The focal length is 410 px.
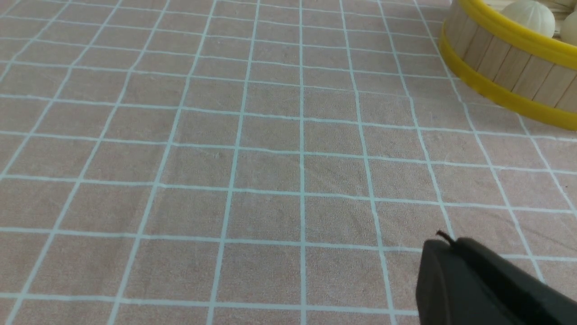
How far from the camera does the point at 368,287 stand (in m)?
0.228

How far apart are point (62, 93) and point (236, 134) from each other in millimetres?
142

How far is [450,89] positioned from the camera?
1.237 ft

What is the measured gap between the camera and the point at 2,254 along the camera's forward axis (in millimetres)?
220

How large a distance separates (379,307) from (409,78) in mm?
238

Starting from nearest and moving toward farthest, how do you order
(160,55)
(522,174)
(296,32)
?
(522,174) → (160,55) → (296,32)

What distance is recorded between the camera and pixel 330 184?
0.279m

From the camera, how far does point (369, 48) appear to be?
416mm

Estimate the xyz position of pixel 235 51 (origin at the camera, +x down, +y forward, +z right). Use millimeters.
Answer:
(-111, 388, -53)

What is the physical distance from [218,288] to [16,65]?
27.0 centimetres

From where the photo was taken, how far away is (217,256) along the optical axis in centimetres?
23.2

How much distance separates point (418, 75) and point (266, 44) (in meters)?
0.150

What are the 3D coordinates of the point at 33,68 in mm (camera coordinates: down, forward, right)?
(-82, 338, -214)

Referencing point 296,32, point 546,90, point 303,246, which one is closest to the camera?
point 303,246

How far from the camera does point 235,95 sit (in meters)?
0.339

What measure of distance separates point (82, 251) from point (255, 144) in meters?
0.132

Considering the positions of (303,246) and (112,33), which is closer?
(303,246)

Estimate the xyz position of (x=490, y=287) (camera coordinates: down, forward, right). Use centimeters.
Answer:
(2.7, 9.2, 4.5)

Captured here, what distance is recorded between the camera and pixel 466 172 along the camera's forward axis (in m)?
0.300

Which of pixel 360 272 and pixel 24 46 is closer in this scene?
pixel 360 272

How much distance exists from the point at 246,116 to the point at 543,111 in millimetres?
250

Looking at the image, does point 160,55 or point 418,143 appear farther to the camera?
point 160,55

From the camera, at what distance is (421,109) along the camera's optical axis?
35.0 centimetres
